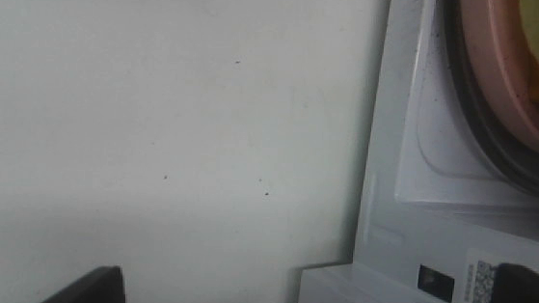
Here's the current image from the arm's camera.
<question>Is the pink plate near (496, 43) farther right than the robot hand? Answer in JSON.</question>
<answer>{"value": true}</answer>
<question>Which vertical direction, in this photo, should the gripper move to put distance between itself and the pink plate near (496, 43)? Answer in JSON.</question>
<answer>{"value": "down"}</answer>
